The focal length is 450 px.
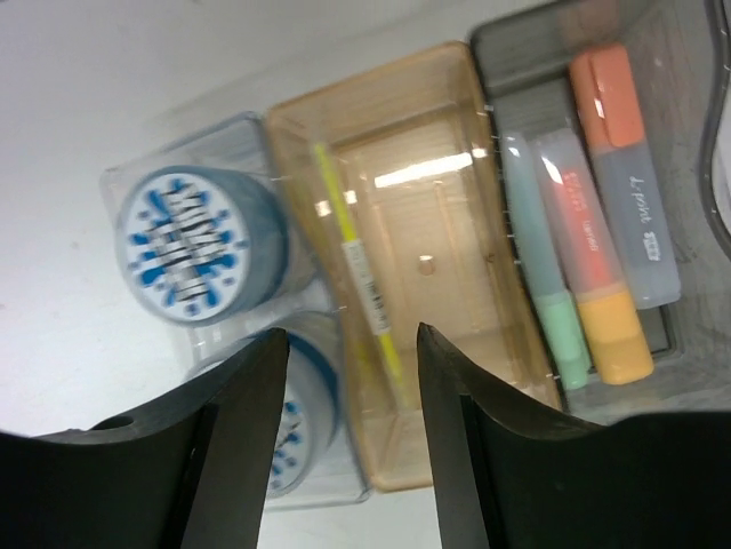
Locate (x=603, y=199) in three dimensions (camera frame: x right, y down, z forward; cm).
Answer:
(10.7, -3.5, 20.3)

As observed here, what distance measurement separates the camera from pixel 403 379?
241mm

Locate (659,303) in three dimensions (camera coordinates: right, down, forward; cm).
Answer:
(13.2, 1.2, 20.2)

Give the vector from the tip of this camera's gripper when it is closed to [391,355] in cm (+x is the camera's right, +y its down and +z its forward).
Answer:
(1.7, 2.0, 8.2)

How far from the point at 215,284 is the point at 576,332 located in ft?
0.52

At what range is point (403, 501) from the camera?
0.26 m

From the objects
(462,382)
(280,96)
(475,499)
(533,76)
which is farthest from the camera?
(280,96)

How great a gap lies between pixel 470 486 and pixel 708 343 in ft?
0.59

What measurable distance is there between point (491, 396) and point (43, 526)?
7.0cm

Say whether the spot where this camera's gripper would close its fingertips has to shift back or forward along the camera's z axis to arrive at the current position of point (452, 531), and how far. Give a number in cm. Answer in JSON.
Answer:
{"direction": "back", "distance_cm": 6.1}

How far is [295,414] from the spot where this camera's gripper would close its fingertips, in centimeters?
4.9

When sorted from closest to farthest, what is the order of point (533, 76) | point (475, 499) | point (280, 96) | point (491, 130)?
point (475, 499), point (491, 130), point (533, 76), point (280, 96)

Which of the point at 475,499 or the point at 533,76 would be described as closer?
the point at 475,499

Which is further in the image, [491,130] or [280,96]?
[280,96]

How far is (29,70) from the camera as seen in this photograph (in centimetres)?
26.7

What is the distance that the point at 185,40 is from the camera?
0.25 m

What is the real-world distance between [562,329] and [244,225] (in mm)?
143

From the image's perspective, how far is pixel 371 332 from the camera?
222mm

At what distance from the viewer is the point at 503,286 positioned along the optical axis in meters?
0.23

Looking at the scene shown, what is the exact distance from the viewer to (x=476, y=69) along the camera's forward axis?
153 mm

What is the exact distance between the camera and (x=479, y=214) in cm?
22.5

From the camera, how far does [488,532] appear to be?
0.226 ft

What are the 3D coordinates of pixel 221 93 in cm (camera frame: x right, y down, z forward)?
(-8.0, -10.1, 24.5)

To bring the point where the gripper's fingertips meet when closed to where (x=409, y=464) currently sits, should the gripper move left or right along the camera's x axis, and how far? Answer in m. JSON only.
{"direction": "right", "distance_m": 0.023}

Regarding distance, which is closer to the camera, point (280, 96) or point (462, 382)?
point (462, 382)

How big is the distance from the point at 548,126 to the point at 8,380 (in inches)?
14.46

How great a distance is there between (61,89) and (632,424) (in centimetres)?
33.1
